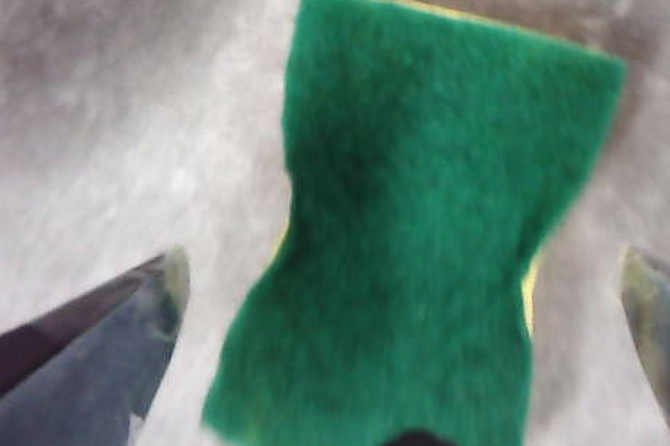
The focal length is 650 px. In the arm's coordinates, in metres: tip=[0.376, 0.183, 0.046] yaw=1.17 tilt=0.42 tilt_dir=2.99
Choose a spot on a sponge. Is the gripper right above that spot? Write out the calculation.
Sponge: at (445, 130)
Where the gripper would land: (406, 265)
Error right in the picture ≈ 0.008 m
Error up in the picture ≈ 0.027 m
Picture right, in the arm's axes = (cos(yaw), sin(yaw)) = (cos(1.17), sin(1.17)) = (0.390, 0.921)
Picture up, in the arm's axes = (-sin(yaw), cos(yaw)) = (-0.921, 0.390)
Move = error right × picture right + error up × picture up = 0.008 × (0.390, 0.921) + 0.027 × (-0.921, 0.390) = (-0.022, 0.018) m
Goal = tip + move = (0.376, 0.183) + (-0.022, 0.018) = (0.354, 0.201) m
Distance to move = √((-0.022)² + 0.018²) = 0.028 m
Lined up (within 0.02 m)? 0.028 ≥ 0.02, so no
